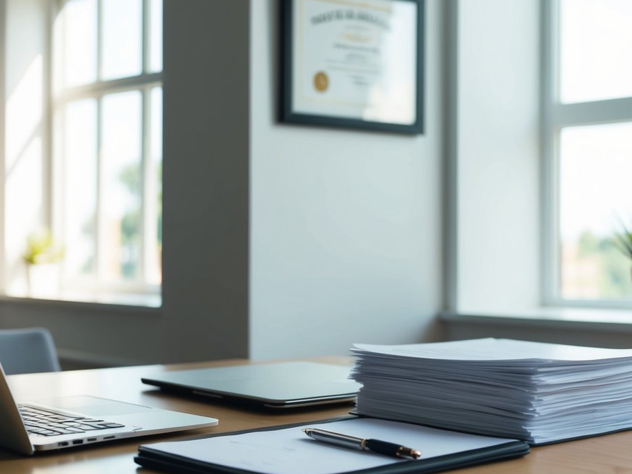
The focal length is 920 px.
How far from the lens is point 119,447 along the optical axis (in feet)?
3.02

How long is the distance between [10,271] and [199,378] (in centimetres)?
319

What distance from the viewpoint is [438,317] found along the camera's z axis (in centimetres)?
334

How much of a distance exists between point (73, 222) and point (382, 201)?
75.7 inches

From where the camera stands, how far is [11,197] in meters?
4.31

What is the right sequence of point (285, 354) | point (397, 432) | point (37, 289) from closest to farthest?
point (397, 432) < point (285, 354) < point (37, 289)

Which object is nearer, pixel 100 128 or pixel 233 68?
pixel 233 68

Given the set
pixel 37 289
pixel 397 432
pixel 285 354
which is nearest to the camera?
pixel 397 432

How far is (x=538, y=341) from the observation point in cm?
303

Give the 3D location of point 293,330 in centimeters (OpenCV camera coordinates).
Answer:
(-7, 30, 294)

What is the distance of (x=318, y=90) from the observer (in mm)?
2979

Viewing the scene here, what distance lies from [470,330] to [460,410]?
7.76 ft

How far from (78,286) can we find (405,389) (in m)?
3.67

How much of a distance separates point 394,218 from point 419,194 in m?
0.15

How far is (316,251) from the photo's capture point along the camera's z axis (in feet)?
9.80

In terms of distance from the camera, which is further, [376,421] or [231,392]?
[231,392]

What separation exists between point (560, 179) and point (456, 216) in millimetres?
513

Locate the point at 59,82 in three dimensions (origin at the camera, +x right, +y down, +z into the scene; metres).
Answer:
(-1.25, -0.75, 4.50)

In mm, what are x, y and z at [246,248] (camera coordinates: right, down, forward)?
(-212, 35, 2842)

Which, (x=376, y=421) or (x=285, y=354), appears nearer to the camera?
(x=376, y=421)

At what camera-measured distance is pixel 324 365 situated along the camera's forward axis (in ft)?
4.96

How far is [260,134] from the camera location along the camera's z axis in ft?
9.37

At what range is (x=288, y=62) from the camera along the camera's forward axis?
2.90 metres
